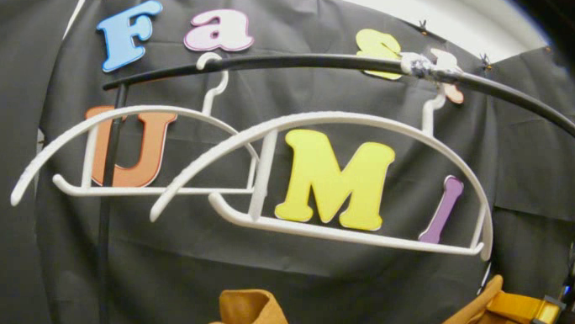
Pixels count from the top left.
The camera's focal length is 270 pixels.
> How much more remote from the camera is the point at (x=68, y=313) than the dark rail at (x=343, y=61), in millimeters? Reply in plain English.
The depth of the point at (x=68, y=313) minus the depth of the dark rail at (x=343, y=61) comes out to 351mm.
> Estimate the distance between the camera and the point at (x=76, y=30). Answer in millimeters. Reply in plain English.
From the lens, the point at (x=76, y=30) is about 657mm away.
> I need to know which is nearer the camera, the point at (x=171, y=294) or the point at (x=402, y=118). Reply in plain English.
Out of the point at (x=171, y=294) and the point at (x=402, y=118), closest to the camera is the point at (x=171, y=294).
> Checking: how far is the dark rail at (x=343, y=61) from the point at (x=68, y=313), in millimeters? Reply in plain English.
Straight-line distance, the dark rail at (x=343, y=61) to the point at (x=68, y=313): 1149mm.
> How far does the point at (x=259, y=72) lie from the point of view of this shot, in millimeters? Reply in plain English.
The point at (x=259, y=72) sits 792mm from the camera.
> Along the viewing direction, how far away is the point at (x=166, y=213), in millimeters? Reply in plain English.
From the viewpoint of this photo, the point at (x=166, y=213) is 688mm away.
